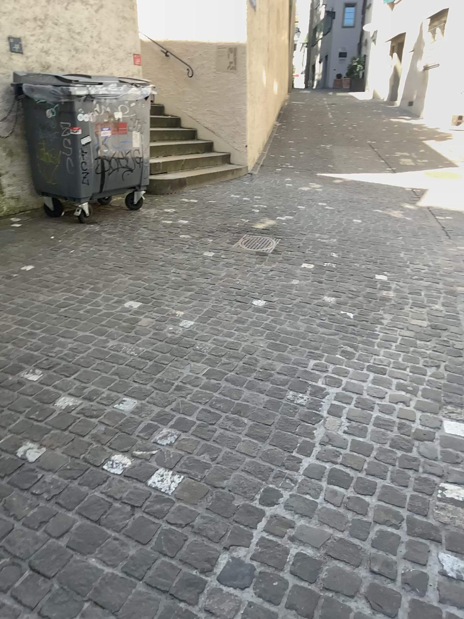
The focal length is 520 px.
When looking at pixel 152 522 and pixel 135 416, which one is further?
pixel 135 416

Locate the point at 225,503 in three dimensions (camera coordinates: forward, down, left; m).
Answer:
(1.79, 0.68, 0.03)

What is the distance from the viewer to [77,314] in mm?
3119

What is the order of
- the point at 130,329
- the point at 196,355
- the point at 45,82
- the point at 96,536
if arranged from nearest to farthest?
1. the point at 96,536
2. the point at 196,355
3. the point at 130,329
4. the point at 45,82

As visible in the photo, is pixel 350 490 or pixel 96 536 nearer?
pixel 96 536

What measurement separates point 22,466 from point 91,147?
365 centimetres

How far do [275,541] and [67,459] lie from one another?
2.73 ft

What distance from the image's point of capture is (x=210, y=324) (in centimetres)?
308

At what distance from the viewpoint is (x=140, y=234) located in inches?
188

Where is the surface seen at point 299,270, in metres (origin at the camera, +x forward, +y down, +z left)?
(4.09, -0.29, -0.53)

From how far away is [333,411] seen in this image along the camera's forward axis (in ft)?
7.64

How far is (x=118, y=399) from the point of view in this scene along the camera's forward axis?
91.1 inches

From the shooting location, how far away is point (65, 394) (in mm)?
2330

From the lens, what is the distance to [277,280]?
12.7 feet

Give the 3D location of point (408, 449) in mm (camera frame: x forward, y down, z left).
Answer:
(2100, 578, -714)

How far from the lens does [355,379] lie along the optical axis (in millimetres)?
2596

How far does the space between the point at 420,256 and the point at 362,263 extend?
0.72 m

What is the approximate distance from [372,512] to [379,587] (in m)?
0.29

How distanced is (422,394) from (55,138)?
3846mm

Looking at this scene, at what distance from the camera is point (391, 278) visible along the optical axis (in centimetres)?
412

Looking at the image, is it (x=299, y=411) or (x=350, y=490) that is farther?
(x=299, y=411)

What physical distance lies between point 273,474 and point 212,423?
0.38 metres

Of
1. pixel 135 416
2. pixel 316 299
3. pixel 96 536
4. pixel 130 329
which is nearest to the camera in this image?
pixel 96 536
